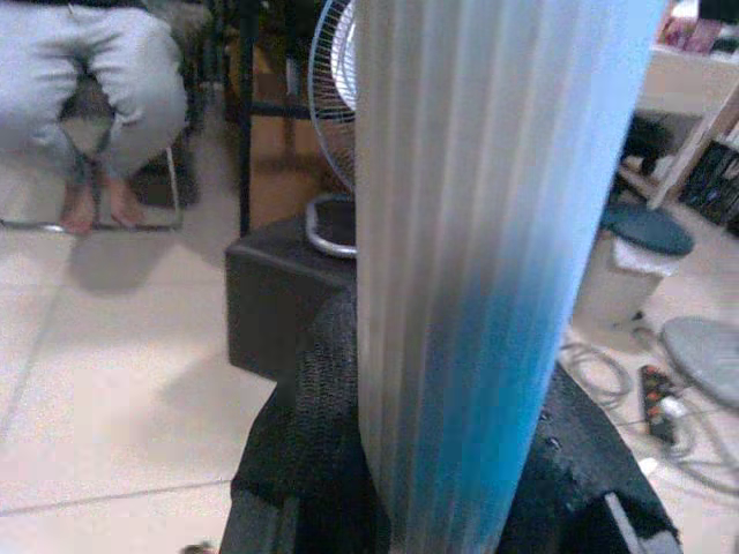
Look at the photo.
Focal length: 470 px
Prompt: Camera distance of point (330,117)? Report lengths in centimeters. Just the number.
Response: 73.5

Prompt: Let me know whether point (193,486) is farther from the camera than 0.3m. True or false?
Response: true

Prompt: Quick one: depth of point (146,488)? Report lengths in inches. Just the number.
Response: 29.6

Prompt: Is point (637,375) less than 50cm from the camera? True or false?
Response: false

